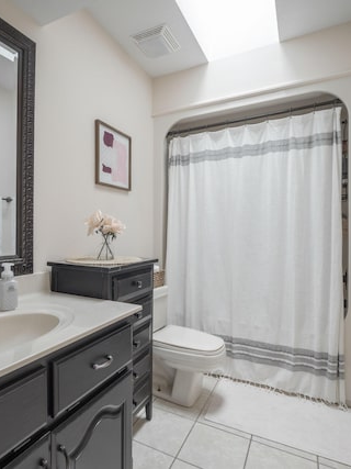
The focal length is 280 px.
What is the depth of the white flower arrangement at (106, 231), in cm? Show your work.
Edge pixels: (99, 210), (99, 260)
Actual size ≈ 27.8 cm
Size in the image = 260 − 210 = 50 px
Depth = focal length × actual size / size in the image = 280 × 27.8 / 50 = 155.7 cm
